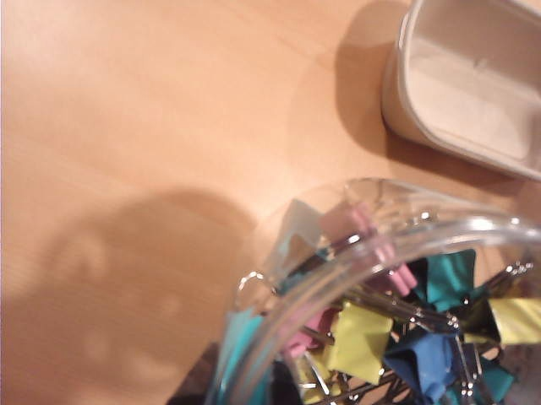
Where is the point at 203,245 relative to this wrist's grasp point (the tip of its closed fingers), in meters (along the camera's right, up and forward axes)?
(-0.036, 0.013, 0.136)

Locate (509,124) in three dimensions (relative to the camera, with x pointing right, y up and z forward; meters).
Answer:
(0.186, 0.063, 0.309)

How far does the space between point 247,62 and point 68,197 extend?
13.3 cm

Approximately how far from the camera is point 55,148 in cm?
20.9

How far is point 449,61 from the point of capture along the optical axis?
294mm

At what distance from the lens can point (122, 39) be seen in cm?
22.2

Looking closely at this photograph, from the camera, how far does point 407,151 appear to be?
0.278m

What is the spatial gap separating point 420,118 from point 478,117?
10.2 centimetres

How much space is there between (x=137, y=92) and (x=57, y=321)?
13.4 cm

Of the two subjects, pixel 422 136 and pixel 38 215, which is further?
pixel 422 136

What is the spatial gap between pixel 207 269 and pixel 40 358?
9.7cm

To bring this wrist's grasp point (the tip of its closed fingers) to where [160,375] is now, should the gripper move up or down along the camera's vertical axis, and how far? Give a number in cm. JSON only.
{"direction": "down", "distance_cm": 6.1}

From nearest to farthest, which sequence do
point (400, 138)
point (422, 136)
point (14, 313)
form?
point (14, 313)
point (422, 136)
point (400, 138)

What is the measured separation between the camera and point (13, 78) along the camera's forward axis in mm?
205

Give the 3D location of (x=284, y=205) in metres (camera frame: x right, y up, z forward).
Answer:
(0.004, -0.001, 0.247)

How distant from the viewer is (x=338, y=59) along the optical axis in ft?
0.869

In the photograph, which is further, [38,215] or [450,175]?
[450,175]

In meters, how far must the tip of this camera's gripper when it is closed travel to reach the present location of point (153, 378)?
0.151

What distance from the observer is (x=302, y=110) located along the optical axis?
0.835 feet

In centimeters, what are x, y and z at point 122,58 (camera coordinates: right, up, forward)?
(-8.9, 8.3, 22.2)

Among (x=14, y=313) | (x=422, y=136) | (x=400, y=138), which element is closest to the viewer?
(x=14, y=313)

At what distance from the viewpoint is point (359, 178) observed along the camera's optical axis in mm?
265

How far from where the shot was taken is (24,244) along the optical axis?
203mm

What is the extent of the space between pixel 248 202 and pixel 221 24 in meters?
0.113

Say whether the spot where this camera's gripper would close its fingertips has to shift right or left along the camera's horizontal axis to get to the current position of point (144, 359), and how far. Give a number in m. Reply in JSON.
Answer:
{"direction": "left", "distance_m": 0.066}

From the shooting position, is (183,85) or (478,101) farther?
(478,101)

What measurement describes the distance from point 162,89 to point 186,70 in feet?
0.062
